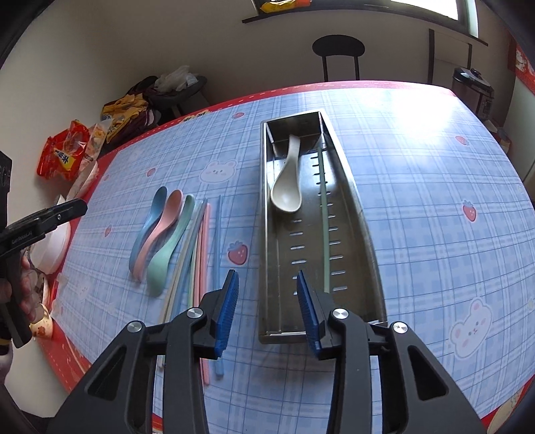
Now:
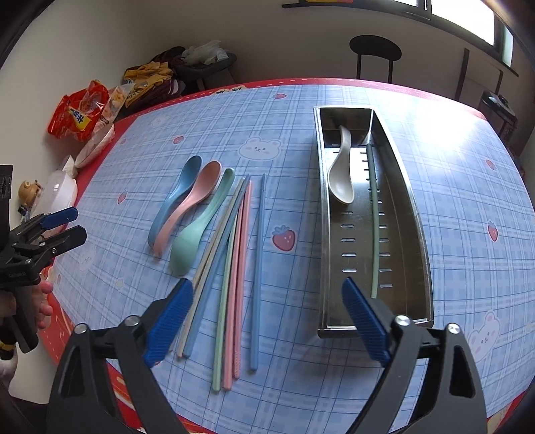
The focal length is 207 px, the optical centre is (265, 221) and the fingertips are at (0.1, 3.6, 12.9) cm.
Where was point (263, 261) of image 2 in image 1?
[220, 277]
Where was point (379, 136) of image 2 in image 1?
[327, 138]
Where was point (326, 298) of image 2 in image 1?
[263, 304]
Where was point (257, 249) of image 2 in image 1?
[215, 266]
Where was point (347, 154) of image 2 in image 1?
[295, 162]
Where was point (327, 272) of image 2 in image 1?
[263, 282]
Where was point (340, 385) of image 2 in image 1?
[302, 389]
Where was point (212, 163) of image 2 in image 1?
[175, 192]
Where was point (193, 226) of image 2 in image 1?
[162, 251]
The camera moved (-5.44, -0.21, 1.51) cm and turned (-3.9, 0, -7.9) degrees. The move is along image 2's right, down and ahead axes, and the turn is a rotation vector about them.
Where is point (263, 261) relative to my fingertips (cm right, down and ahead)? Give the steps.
Match in image 1: (220, 277)
Lens distortion: small
Corrected for the turn = (220, 277) rotated by (3.9, 0, 7.9) degrees = (214, 256)
Parallax in x = 214 - 263 = -49 px
Pixels from centre = 214 - 265 = -51 px
Depth = (focal length * move right - pixels from centre * move ahead) / parallax = (207 * (-5.44) - (-51) * 1.51) / (-49) = (-1126.08 - (-77.01)) / (-49) = -1049.07 / (-49) = 21.4 cm
Right of the camera = (x - centre x) * depth / focal length = (263 - 265) * 21.4 / 207 = -0.2 cm
Down from the camera = (y - centre y) * depth / focal length = (261 - 221) * 21.4 / 207 = 4.1 cm
From the fingertips = (right, down, depth) - fingertips = (-0.2, 4.1, 21.4) - (0.1, 3.6, 12.9) = (-0.3, 0.5, 8.5) cm
Between the fingers? no
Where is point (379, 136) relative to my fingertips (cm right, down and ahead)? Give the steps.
Match in image 1: (327, 138)
Lens distortion: too large to triangulate
Depth: about 23.5 cm
Right of the camera: about 15.6 cm
Down from the camera: about -11.8 cm
From the fingertips = (right, down, depth) - fingertips = (15.6, -11.8, 23.5) - (0.1, 3.6, 12.9) = (15.5, -15.4, 10.6) cm
Between the fingers? no
